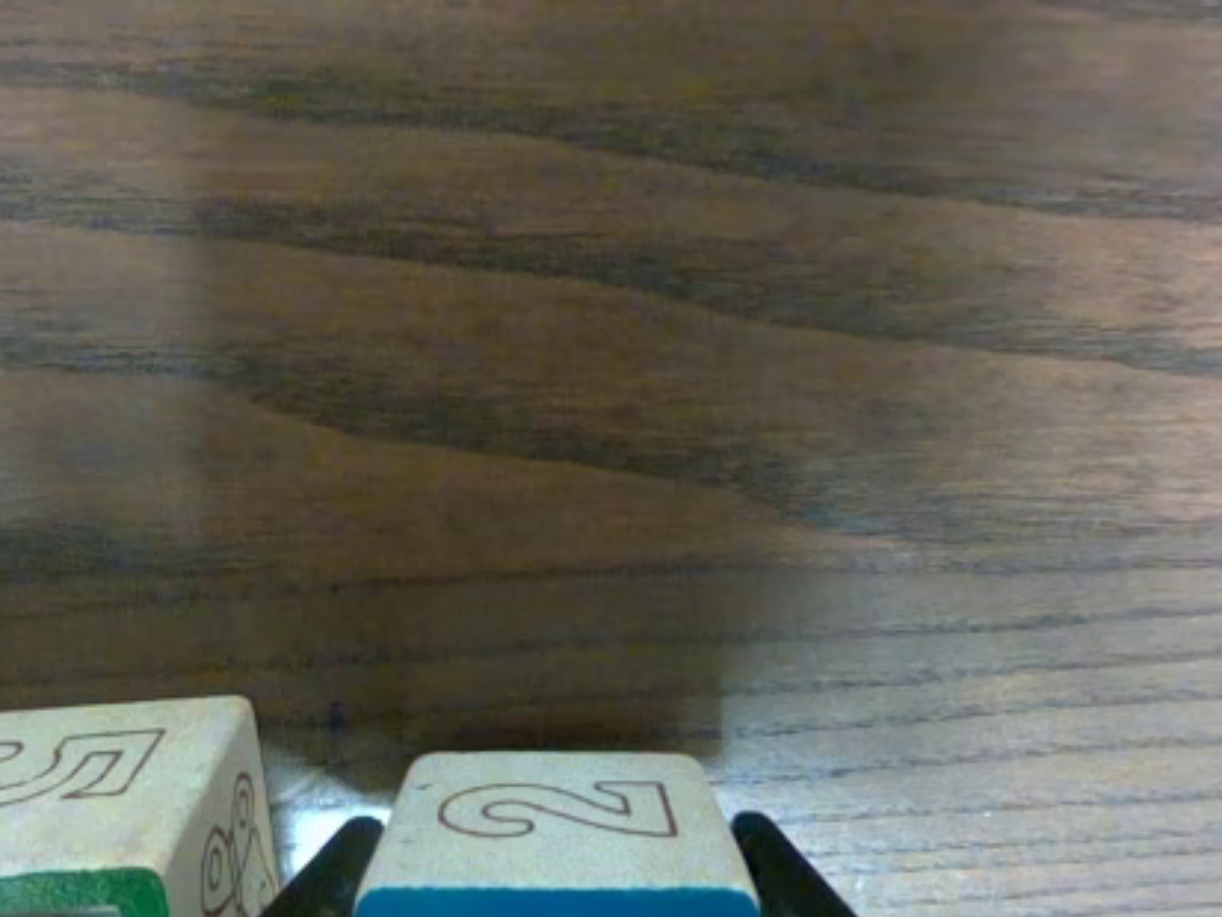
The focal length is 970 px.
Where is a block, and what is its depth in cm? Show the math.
Pixel: (554, 903)
Endpoints: (356, 908), (758, 908)
Size in pixels = 758 - 356 = 402 px
Physical size ≈ 3.1 cm
Depth = focal length * physical size / size in pixels = 970 * 3.1 / 402 = 7.5 cm
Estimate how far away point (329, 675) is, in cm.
10.1
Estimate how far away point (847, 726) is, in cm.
10.7
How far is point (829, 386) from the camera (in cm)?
9.7
